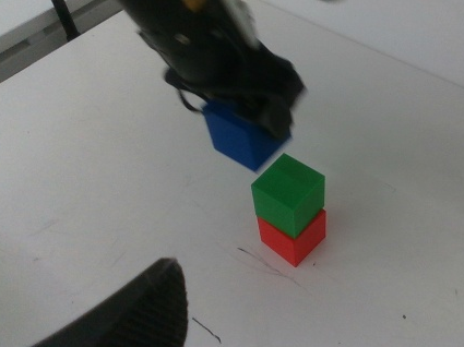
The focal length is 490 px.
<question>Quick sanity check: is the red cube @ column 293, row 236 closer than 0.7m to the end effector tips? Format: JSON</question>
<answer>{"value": true}</answer>
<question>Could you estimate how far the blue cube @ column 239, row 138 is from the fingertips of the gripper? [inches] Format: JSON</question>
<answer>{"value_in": 10.1}</answer>
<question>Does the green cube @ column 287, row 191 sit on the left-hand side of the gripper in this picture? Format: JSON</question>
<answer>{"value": true}</answer>
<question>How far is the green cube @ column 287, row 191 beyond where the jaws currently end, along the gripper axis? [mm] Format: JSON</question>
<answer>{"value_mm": 310}</answer>
